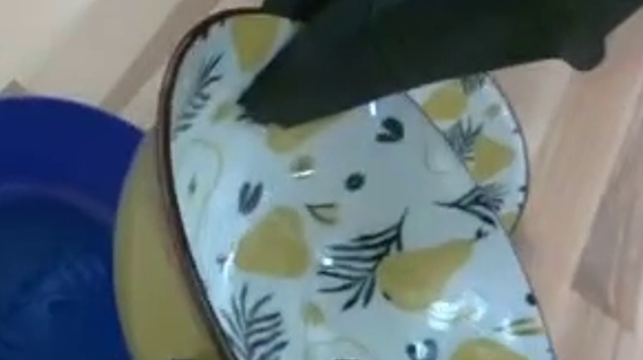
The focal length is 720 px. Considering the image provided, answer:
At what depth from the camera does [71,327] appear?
250mm

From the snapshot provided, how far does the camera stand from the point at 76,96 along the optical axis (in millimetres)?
298

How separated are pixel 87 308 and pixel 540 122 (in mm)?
267

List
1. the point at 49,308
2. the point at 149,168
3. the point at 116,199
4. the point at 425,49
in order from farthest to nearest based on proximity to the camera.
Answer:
1. the point at 116,199
2. the point at 49,308
3. the point at 425,49
4. the point at 149,168

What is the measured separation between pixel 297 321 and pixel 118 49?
19.0cm

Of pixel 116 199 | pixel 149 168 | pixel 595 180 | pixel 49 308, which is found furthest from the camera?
pixel 595 180

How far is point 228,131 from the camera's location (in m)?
0.172

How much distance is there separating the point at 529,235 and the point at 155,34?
0.204 m

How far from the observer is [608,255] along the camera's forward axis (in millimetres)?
390

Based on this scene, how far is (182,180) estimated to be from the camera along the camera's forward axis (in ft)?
0.505

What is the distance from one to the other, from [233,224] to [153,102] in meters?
0.157

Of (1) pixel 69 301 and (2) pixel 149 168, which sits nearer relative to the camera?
(2) pixel 149 168

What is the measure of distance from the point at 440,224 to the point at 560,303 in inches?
7.57

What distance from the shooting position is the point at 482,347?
7.15 inches

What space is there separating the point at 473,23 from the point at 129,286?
3.80 inches

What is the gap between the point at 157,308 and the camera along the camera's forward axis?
0.109 m

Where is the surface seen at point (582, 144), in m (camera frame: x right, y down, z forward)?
(0.137, -0.017, 0.421)

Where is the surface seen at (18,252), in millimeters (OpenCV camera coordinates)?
(-112, 26, 252)

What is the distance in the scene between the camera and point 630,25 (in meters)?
0.491

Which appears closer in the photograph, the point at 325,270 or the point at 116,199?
the point at 325,270

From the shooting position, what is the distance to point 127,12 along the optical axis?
330 mm

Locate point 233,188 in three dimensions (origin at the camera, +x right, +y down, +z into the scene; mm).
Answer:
(-22, 2, 172)

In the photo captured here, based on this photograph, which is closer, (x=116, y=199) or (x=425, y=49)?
(x=425, y=49)
